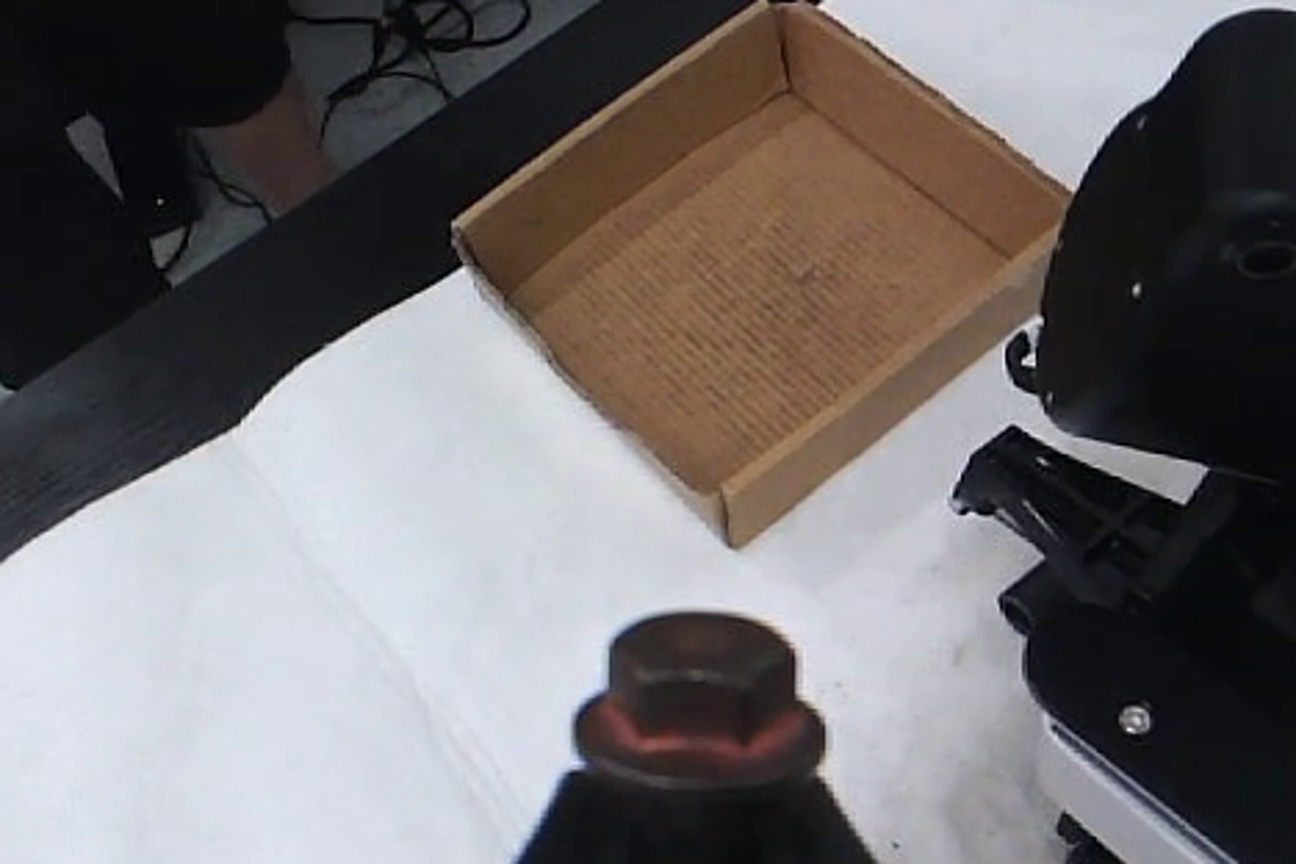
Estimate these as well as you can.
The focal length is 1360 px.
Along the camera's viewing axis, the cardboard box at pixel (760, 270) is 19.7 in out.
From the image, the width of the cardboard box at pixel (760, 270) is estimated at 6.4 in.
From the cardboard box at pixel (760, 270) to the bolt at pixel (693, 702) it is 16.1 in.
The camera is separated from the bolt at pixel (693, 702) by 4.1 in.
